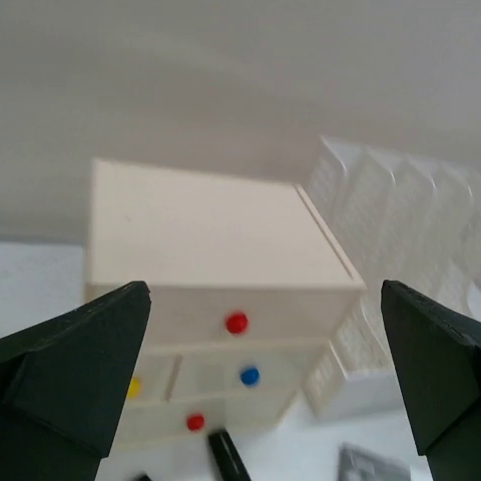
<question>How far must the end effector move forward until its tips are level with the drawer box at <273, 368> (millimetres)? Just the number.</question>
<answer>70</answer>
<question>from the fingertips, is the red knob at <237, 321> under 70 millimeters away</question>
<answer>no</answer>
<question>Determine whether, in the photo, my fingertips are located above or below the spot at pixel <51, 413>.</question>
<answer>above</answer>
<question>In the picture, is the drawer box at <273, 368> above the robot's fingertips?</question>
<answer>no</answer>
